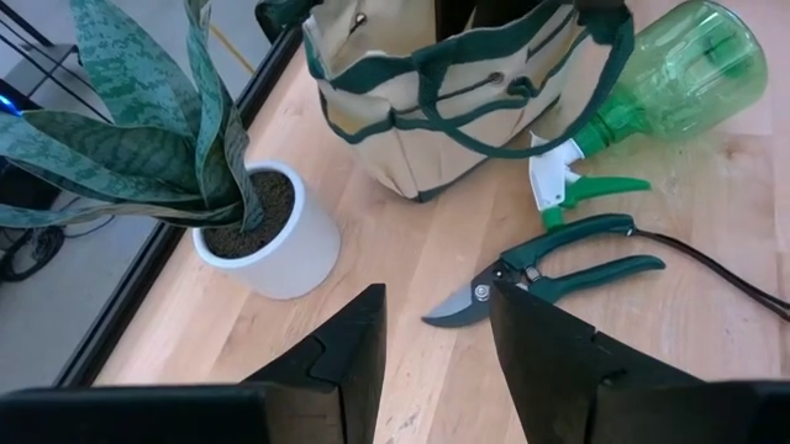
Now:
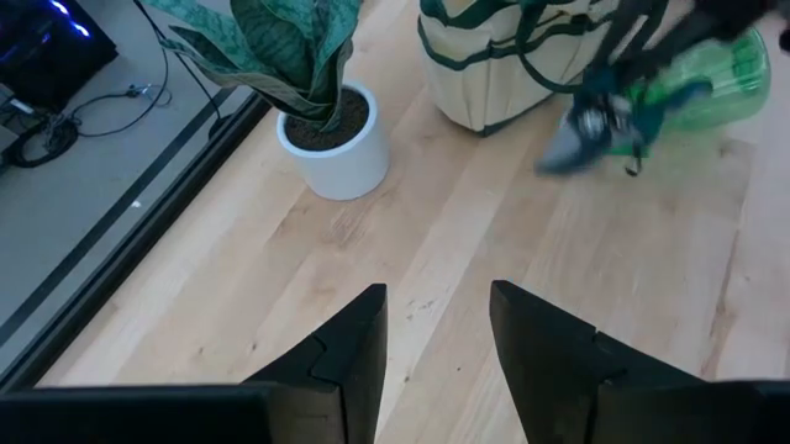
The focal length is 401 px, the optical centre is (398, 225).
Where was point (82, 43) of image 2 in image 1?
hidden
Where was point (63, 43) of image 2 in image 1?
hidden
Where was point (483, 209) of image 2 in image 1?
[456, 279]
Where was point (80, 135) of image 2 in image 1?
[66, 237]
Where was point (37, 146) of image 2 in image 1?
[25, 257]
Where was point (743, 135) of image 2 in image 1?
[751, 126]
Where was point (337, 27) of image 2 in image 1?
[205, 120]
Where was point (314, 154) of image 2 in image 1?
[241, 261]
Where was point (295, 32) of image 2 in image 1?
[162, 135]
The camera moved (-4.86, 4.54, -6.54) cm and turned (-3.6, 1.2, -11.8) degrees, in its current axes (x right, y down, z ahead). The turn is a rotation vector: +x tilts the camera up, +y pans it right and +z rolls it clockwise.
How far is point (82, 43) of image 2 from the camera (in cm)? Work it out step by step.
Match in image 1: hidden, so can't triangulate
Depth by eye ≈ 195.4 cm
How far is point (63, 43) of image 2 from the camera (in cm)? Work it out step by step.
Match in image 1: hidden, so can't triangulate
Depth by eye ≈ 190.4 cm
